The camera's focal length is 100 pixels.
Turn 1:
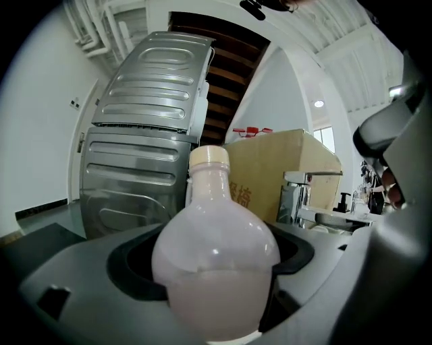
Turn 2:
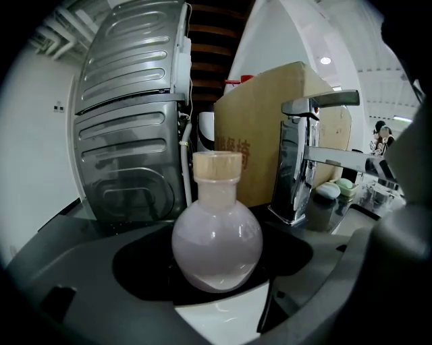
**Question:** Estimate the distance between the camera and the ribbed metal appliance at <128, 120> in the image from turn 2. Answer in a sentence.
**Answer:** It's 26.7 centimeters away.

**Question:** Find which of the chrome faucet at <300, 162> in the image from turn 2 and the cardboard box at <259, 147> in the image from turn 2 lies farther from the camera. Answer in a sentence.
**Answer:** It's the cardboard box.

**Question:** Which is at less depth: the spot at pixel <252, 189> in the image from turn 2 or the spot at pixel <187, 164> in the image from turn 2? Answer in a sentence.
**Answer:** The spot at pixel <252, 189> in the image from turn 2 is closest.

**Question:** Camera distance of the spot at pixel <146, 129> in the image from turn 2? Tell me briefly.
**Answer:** About 29.5 centimeters.

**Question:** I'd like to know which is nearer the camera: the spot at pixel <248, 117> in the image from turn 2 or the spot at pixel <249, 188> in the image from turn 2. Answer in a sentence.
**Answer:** The nearer one is the spot at pixel <248, 117> in the image from turn 2.

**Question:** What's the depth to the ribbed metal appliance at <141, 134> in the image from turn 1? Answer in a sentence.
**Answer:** The ribbed metal appliance at <141, 134> in the image from turn 1 sits about 32.3 centimeters away.

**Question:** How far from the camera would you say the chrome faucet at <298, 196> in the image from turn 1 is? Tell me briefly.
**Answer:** Looks like 13.4 centimeters.

